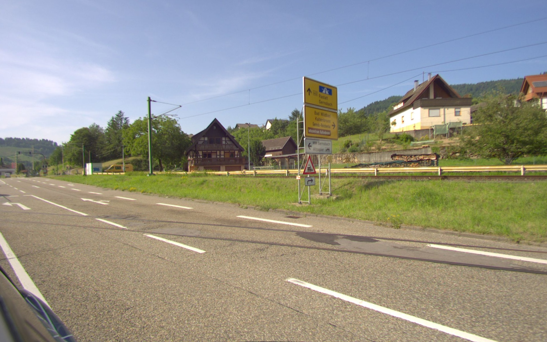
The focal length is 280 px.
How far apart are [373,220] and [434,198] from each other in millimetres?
2608

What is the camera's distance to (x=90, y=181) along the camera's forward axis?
32.0 meters

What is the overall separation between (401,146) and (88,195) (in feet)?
128

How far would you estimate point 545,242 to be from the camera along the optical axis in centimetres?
569

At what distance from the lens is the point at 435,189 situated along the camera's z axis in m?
10.1

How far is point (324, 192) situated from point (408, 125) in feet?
164

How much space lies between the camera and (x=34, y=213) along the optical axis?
34.8 feet

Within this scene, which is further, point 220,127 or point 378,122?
point 220,127

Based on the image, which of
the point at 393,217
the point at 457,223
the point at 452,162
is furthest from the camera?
the point at 452,162

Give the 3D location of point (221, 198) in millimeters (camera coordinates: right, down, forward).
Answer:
(-2324, 1333, 13812)

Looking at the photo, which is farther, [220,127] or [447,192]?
[220,127]

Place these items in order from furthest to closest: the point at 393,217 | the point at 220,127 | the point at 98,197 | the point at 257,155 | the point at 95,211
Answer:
the point at 220,127 → the point at 257,155 → the point at 98,197 → the point at 95,211 → the point at 393,217

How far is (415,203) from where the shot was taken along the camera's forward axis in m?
9.25

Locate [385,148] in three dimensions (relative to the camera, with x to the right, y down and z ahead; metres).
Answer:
(17.52, -3.19, 42.84)

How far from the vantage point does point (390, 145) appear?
44.0m

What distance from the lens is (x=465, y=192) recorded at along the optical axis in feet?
31.2

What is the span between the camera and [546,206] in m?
7.59

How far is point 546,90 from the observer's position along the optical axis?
55604 millimetres

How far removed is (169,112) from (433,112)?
45.0 meters

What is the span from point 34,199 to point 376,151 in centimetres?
3931

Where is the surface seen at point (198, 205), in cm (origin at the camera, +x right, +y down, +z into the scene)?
(-325, 158, 1310)

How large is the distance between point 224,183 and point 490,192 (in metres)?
12.8

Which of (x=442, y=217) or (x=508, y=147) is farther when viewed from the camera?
(x=508, y=147)
